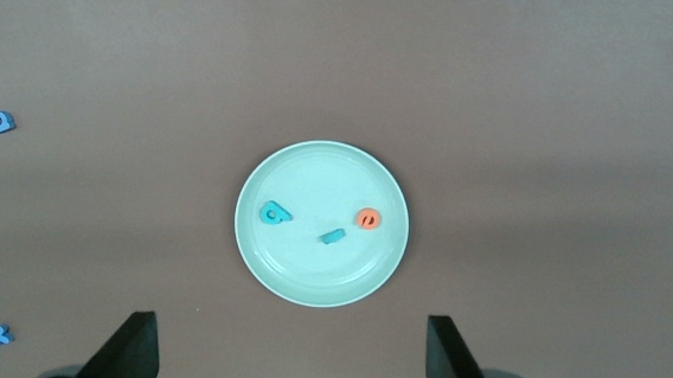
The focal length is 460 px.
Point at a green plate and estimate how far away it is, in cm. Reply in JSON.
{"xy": [321, 281], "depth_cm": 55.4}
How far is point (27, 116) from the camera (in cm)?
54.2
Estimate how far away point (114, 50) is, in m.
0.524
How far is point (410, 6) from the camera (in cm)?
50.1
